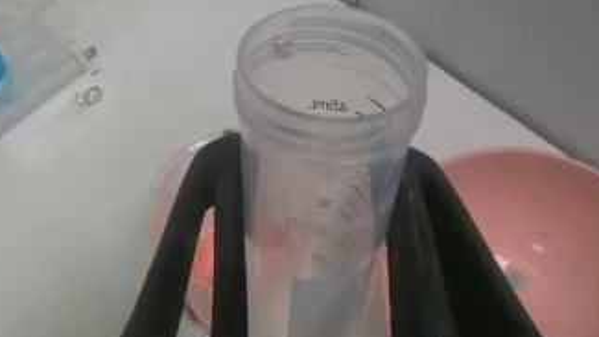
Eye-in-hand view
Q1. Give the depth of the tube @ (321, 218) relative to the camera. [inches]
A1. About 4.5 in from the camera.

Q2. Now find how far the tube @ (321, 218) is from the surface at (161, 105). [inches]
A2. It comes to 13.0 in.

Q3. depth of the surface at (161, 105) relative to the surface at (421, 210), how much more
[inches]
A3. The surface at (161, 105) sits 12.5 in further back.

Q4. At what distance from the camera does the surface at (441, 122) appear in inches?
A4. Roughly 16.8 in.

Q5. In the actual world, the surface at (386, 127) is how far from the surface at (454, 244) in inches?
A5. 0.9 in

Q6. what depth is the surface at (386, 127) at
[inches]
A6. Close to 4.2 in.

